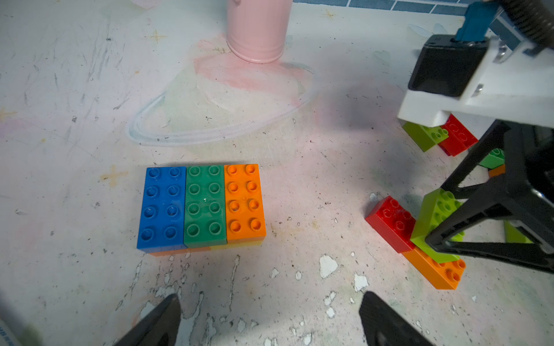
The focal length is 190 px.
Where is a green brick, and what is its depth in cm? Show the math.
Location: (205, 197)
Endpoints: (202, 166), (205, 246)
Apparent span = √((205 - 202)² + (246 - 166)²) = 80 px
True span ≈ 6.5 cm
Depth = focal length · true span / apparent span = 190 · 6.5 / 80 = 15.4 cm
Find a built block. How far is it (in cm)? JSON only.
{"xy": [443, 274], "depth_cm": 18.8}
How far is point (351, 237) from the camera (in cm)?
20.9
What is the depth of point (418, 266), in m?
0.202
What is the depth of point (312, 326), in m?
0.171
